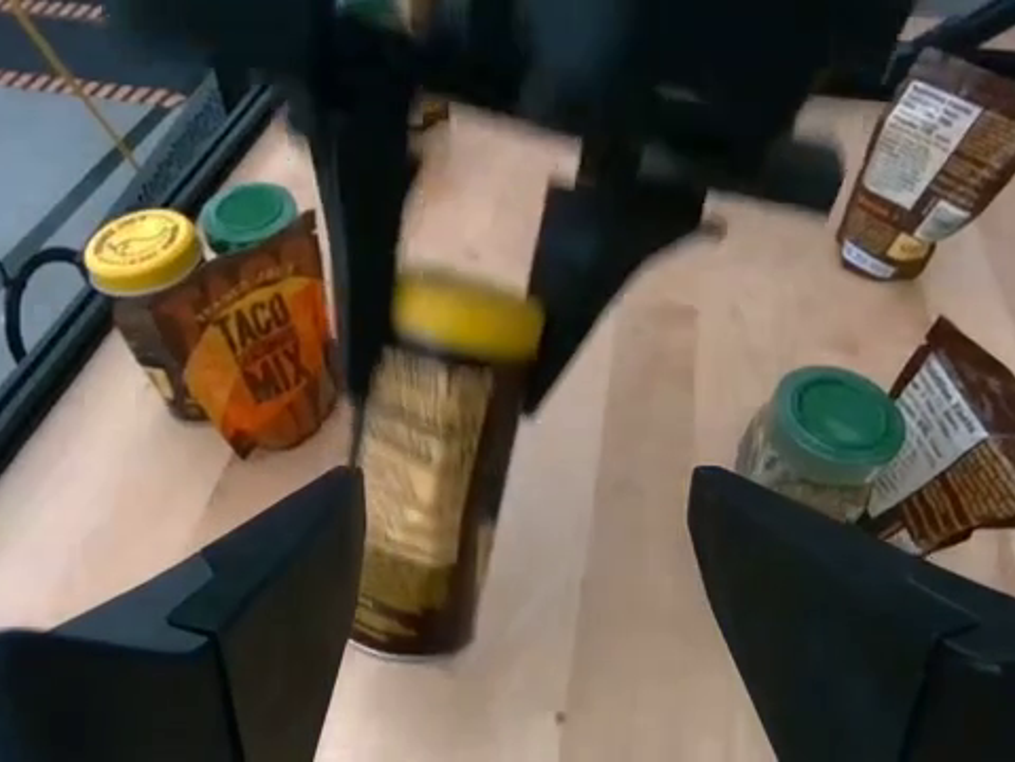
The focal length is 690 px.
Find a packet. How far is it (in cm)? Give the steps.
Position in the image: (967, 123)
Opposite edges: (875, 136), (987, 204)
Size in pixels = √((987 - 875)² + (204 - 136)²) = 131 px
True size ≈ 7.2 cm
Distance = focal length × true size / size in pixels = 690 × 7.2 / 131 = 37.9 cm
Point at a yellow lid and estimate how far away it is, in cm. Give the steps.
Position in the image: (144, 252)
Opposite edges: (86, 269), (196, 236)
Size in pixels = √((196 - 86)² + (269 - 236)²) = 115 px
True size ≈ 4.7 cm
Distance = focal length × true size / size in pixels = 690 × 4.7 / 115 = 28.2 cm
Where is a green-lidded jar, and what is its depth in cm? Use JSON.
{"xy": [821, 443], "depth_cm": 23.2}
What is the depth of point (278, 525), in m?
0.083
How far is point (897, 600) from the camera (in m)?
0.064
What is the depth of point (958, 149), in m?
0.380
